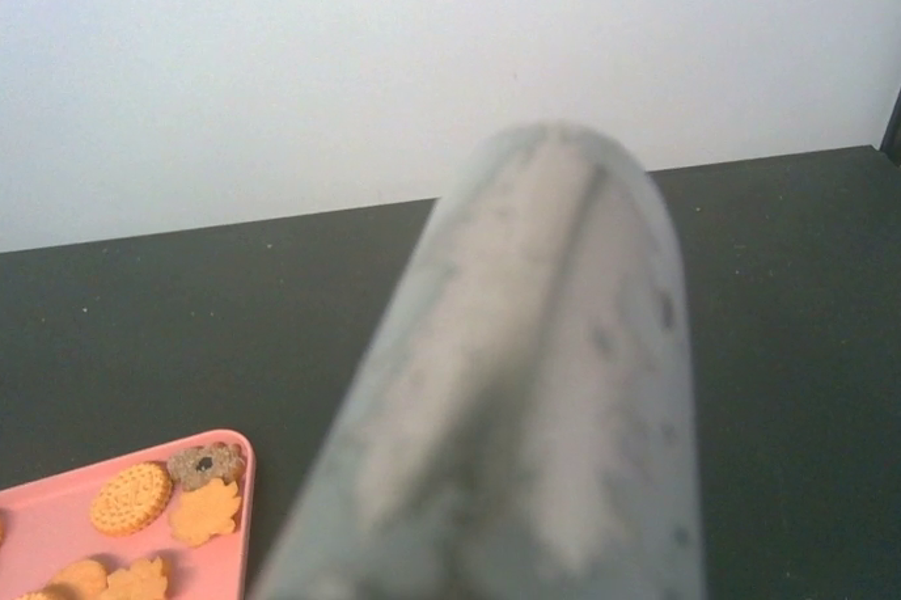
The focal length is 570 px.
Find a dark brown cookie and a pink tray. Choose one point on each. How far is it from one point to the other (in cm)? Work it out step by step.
Dark brown cookie: pixel (214, 461), depth ≈ 37.3 cm
Pink tray: pixel (51, 537), depth ≈ 35.7 cm
Offset across the image ≈ 10.5 cm
Depth offset = 37.3 - 35.7 = 1.6 cm
Total distance = √(offset across the image² + depth offset²) = √(10.5² + 1.6²) = 10.6 cm
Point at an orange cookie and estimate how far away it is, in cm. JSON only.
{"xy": [128, 505], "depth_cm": 35.6}
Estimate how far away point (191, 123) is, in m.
0.548
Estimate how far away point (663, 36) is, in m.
0.507
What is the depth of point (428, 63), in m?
0.517
